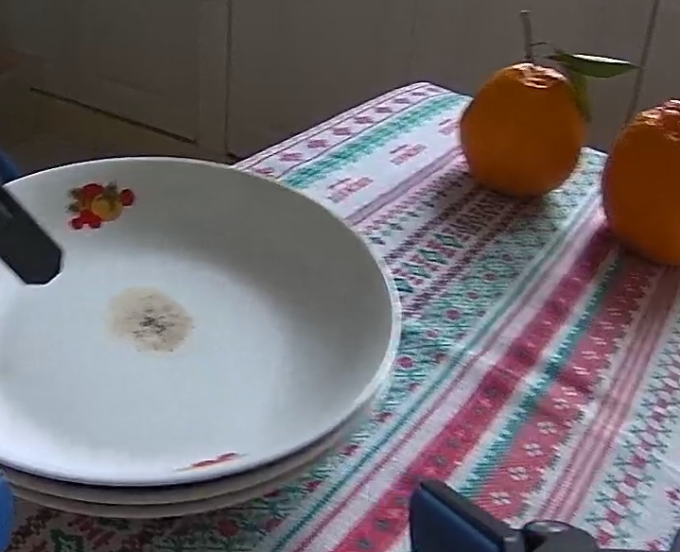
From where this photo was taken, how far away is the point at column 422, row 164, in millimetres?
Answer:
453 mm
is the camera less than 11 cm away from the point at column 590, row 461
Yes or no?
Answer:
no
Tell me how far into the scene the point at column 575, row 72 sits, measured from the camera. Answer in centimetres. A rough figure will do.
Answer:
39 cm
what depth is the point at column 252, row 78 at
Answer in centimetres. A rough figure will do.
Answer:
132 cm
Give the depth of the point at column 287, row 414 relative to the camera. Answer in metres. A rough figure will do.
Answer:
0.24 m
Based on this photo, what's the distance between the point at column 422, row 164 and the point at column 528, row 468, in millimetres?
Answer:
245 mm
